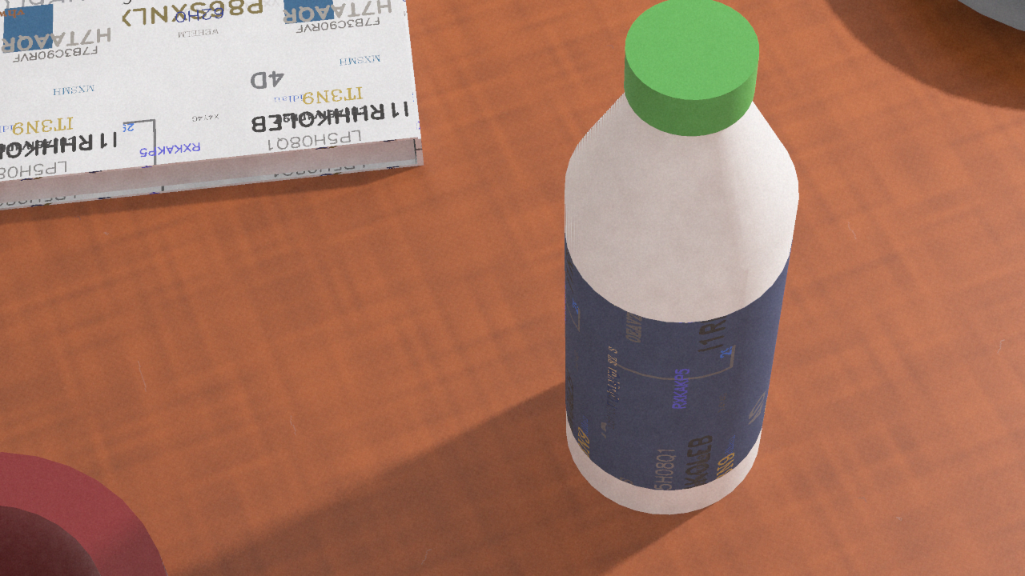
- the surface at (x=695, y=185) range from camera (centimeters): 45.8
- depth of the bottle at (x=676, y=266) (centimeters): 47.0
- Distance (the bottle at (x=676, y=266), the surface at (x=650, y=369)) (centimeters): 4.5
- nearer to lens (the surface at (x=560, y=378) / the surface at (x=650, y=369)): surface at (x=650, y=369)
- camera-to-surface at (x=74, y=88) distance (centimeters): 64.6
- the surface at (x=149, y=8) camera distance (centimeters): 66.4
